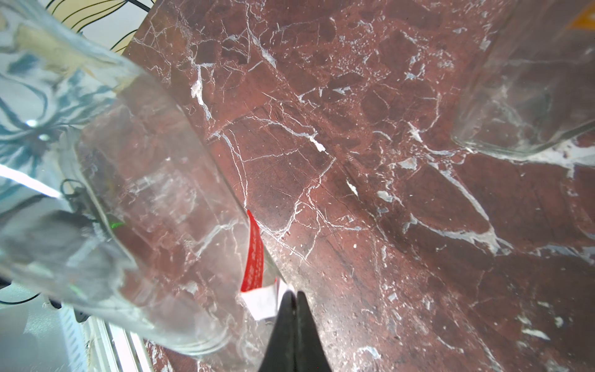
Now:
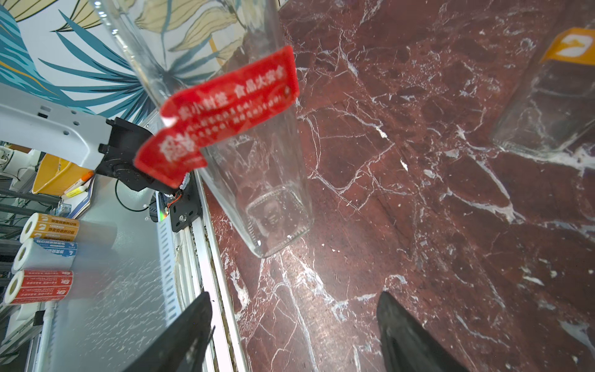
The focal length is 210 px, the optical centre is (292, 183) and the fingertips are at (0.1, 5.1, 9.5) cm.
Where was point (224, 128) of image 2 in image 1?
out of view
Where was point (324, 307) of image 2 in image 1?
out of view
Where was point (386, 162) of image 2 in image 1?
[330, 187]
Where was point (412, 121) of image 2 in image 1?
[353, 124]
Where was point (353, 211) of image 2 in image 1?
[299, 261]
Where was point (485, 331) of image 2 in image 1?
out of view
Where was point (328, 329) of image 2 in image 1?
out of view
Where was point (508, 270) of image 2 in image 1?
[502, 323]
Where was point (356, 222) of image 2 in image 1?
[305, 276]
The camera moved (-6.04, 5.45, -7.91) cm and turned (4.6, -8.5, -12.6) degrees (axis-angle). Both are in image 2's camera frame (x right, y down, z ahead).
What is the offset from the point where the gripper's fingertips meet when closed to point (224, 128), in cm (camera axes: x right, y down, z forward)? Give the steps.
Same point in image 1: out of view, so can't triangulate
Depth ≈ 9.5 cm
Right of the camera ≈ -3.1 cm
Down from the camera ≈ -2.3 cm
From the fingertips = (right, down, depth) - fingertips = (-3.1, -2.3, 9.5) - (0.1, 5.1, 9.5) = (-3.2, -7.4, 0.0) cm
Would closing now pinch that exact spot? no
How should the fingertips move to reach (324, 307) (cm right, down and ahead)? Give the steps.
Same point in image 1: out of view, so can't triangulate
Depth ≈ 25.0 cm
Right of the camera ≈ 3.9 cm
Down from the camera ≈ 13.8 cm
From the fingertips = (right, down, depth) - fingertips = (3.9, 13.8, 25.0) - (0.1, 5.1, 9.5) = (3.8, 8.7, 15.5) cm
Would closing now pinch that exact spot? no
